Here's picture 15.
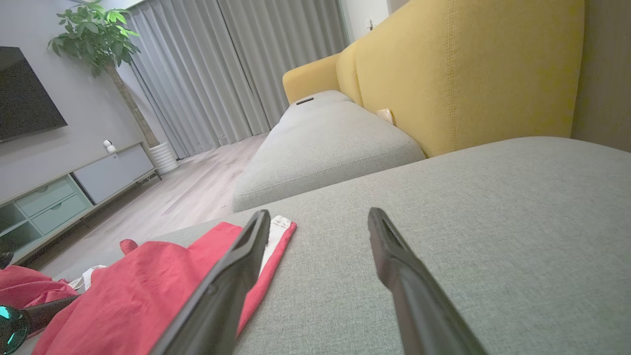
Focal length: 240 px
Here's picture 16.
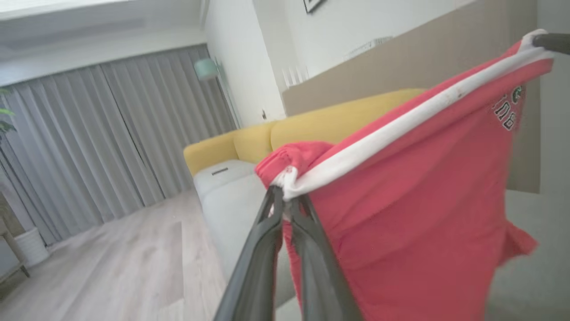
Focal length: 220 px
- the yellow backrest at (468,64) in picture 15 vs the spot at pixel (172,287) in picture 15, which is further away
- The yellow backrest at (468,64) in picture 15
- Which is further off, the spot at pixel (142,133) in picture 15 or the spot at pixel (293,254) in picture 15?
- The spot at pixel (142,133) in picture 15
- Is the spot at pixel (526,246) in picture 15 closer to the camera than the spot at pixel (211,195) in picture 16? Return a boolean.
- True
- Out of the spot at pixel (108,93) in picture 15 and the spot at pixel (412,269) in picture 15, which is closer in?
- The spot at pixel (412,269) in picture 15
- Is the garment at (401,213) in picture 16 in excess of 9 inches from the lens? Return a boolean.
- False
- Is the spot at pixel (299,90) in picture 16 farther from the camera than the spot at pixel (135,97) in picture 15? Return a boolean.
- False
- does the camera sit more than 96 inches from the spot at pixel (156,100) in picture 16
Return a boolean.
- True
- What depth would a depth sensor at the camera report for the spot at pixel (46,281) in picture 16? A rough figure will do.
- 67 inches
